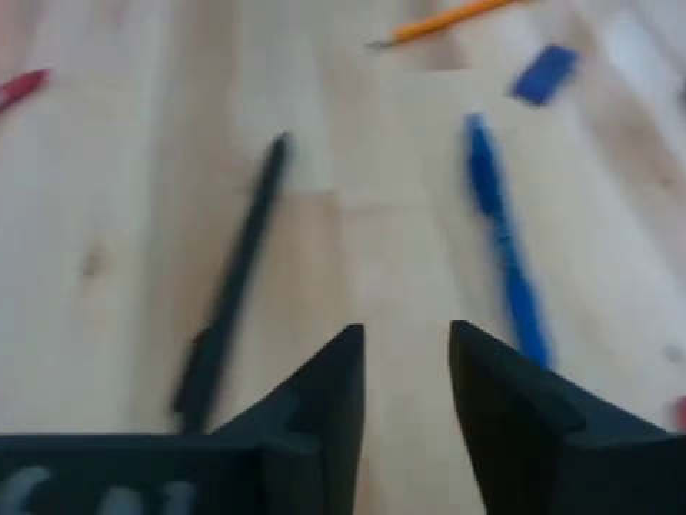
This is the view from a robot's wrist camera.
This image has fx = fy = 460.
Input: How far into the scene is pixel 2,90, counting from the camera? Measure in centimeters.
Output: 22.7
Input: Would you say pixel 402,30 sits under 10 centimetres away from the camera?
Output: no
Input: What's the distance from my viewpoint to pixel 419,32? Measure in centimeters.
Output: 26.3
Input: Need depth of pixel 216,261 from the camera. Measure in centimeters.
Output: 18.3
